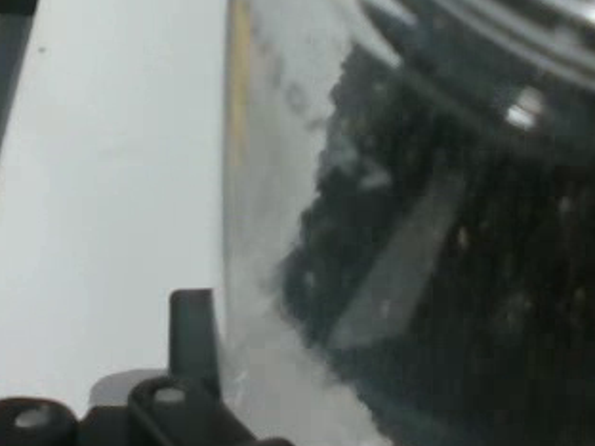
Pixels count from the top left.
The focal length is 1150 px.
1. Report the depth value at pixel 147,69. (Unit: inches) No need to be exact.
21
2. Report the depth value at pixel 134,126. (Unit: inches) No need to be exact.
22
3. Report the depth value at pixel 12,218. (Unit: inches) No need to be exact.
25
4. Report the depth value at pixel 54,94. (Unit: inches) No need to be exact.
23
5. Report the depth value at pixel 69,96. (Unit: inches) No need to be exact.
23
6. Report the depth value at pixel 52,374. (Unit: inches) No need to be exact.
24
